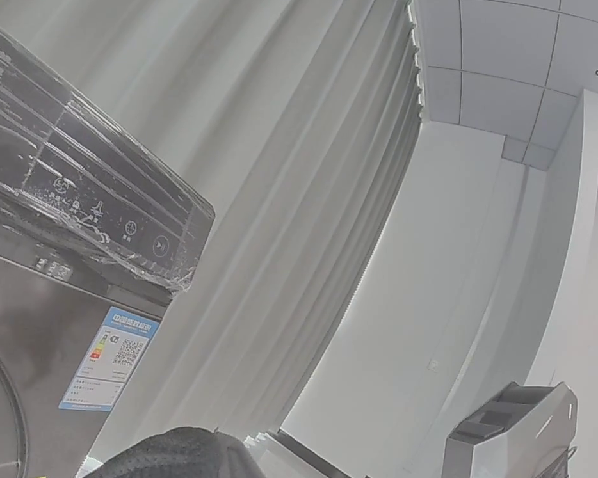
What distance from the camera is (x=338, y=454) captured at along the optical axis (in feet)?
7.118

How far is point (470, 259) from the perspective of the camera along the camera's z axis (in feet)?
7.912

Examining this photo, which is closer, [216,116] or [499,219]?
[216,116]

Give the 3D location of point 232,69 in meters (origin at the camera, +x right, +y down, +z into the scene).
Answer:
(-0.155, -0.448, 0.816)

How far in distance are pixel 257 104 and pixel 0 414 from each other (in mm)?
976

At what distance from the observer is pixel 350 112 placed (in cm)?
153.1

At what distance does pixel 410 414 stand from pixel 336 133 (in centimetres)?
189.4

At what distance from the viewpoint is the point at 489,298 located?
2285mm

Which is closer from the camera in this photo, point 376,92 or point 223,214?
point 223,214

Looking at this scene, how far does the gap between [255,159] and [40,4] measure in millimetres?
698

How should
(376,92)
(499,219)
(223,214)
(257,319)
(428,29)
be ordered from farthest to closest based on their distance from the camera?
(499,219) → (428,29) → (376,92) → (257,319) → (223,214)

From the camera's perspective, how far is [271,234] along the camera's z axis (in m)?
1.241

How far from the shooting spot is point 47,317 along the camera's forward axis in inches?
7.53

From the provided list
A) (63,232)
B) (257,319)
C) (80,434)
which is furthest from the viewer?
(257,319)

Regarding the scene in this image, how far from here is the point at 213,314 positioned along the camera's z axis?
1.092 metres

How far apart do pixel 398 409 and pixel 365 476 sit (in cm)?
52.7

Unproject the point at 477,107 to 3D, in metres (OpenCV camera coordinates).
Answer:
(1.416, -1.000, 2.467)

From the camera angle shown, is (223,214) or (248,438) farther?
(248,438)

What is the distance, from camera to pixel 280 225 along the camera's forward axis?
1274 millimetres

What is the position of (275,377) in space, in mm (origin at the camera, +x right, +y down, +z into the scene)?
(-106, 773, 1791)

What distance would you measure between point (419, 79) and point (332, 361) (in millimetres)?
2251

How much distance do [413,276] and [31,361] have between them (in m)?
2.543

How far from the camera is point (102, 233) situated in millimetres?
210
